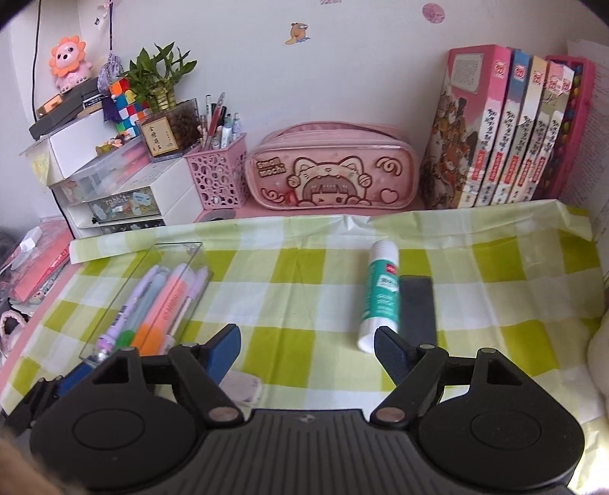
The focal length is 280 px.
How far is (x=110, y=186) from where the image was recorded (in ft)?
1.047

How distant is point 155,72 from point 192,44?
2.91 inches

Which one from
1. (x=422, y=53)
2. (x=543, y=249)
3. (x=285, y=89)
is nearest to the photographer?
(x=543, y=249)

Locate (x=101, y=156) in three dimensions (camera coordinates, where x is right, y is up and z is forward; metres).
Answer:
(-0.294, 0.155, 0.306)

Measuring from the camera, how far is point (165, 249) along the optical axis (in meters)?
0.354

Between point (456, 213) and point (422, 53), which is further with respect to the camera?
point (422, 53)

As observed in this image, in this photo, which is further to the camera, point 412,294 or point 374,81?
point 374,81

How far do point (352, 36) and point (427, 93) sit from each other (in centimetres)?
13.2

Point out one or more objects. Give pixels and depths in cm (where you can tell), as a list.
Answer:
- pink mesh pen holder (216, 178)
- green-and-white glue stick (380, 297): 22.4 cm
- black flat case (416, 308): 23.8 cm
- pink pencil case (331, 171): 33.9 cm

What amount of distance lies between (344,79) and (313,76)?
44 mm

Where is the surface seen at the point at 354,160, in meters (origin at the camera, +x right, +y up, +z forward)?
(0.058, 0.127, 0.326)

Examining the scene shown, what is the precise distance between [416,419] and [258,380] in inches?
6.46

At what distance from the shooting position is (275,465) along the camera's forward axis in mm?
43

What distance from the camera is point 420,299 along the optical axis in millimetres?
245

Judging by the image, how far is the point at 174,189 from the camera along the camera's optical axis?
36.1 cm

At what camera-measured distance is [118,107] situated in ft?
1.087

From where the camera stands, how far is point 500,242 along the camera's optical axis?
26.3cm

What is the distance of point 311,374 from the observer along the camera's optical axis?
0.210m
